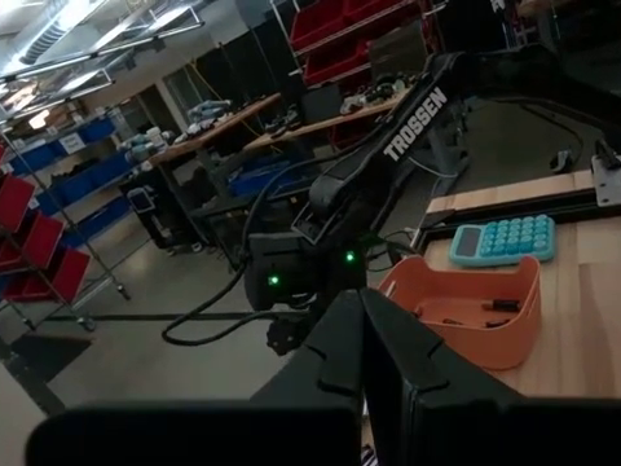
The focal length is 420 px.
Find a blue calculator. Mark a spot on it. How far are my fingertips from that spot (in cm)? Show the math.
Where the fingertips would meet: at (353, 309), depth ~ 11.0 cm
Blue calculator: at (490, 245), depth ~ 67.2 cm
Ahead = object depth - fingertip depth = 67.2 - 11.0 = 56.2 cm
Right of the fingertips ~ 27.4 cm
Down from the fingertips ~ -0.5 cm
Distance = sqrt(ahead**2 + right**2 + down**2) = sqrt(56.2**2 + 27.4**2 + (-0.5)**2) = 62.5 cm
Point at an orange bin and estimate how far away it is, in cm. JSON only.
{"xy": [448, 297], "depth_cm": 63.7}
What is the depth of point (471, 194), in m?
0.878
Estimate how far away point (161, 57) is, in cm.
505.1
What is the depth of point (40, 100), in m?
4.894
